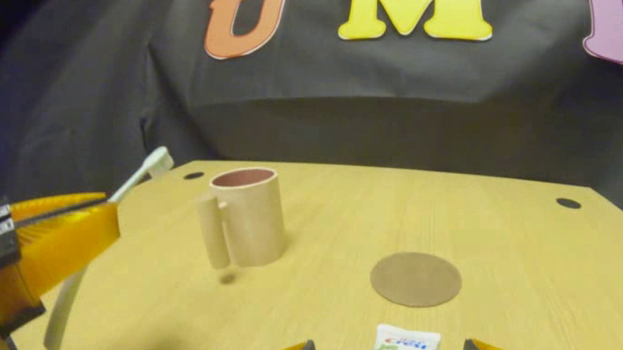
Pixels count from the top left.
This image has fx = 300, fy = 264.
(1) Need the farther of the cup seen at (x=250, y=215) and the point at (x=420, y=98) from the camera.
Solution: point at (x=420, y=98)
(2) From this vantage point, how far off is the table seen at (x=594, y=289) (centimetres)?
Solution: 17.5
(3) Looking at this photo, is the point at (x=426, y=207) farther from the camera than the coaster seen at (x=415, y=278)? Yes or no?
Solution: yes
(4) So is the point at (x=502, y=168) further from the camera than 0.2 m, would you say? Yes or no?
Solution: yes
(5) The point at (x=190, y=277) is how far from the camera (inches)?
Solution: 11.6
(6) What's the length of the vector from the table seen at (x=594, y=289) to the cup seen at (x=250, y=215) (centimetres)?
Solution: 37.8
